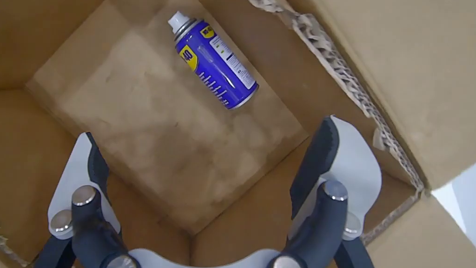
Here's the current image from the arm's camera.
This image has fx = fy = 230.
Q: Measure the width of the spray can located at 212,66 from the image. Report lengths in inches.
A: 1.8in
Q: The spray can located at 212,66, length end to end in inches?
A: 4.6in
